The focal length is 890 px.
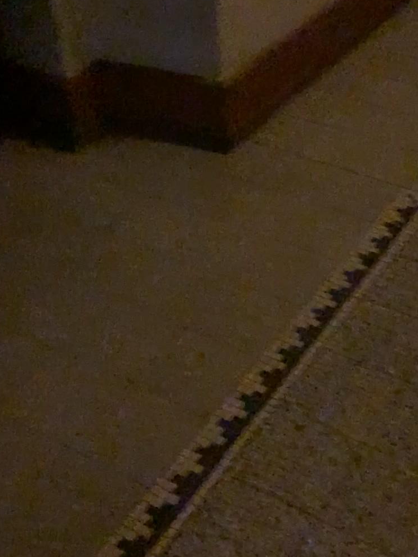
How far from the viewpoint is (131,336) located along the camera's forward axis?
2.06m

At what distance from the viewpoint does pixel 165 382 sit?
1945 mm

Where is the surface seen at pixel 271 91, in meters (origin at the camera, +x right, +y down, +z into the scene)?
(0.20, -0.60, 2.82)

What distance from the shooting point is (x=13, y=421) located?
6.18 ft

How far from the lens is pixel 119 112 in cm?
275

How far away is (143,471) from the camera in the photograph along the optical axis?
5.80 ft

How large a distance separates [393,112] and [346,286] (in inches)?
35.4

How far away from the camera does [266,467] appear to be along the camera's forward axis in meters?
1.76

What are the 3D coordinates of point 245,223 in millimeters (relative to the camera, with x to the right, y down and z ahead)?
(98, -150, 2393)

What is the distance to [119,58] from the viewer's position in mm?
2679

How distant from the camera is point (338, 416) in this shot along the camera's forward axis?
185 cm

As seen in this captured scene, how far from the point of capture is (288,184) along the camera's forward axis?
2.53 m

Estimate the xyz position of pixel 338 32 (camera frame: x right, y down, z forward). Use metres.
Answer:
(0.46, -0.88, 3.12)
